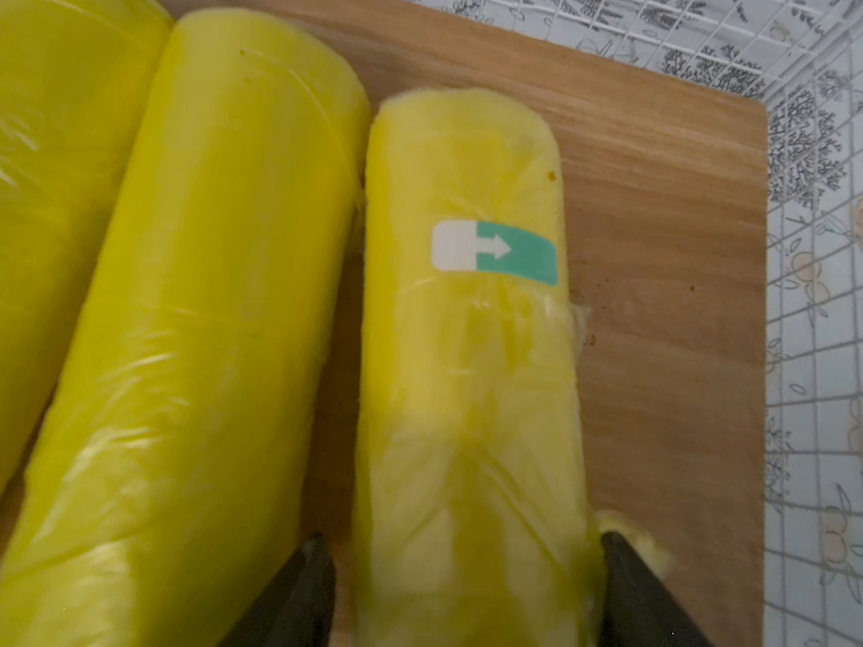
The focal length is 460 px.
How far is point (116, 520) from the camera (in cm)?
7.3
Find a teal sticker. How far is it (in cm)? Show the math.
Position in the image: (472, 245)
Edge pixels: (432, 241), (557, 258)
Size in pixels = √((557 - 432)² + (258 - 241)²) = 126 px
True size ≈ 2.7 cm
Depth = focal length × true size / size in pixels = 460 × 2.7 / 126 = 9.9 cm
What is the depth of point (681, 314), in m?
0.15
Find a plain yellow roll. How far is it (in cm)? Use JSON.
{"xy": [477, 559], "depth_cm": 7.8}
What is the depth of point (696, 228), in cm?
15.5
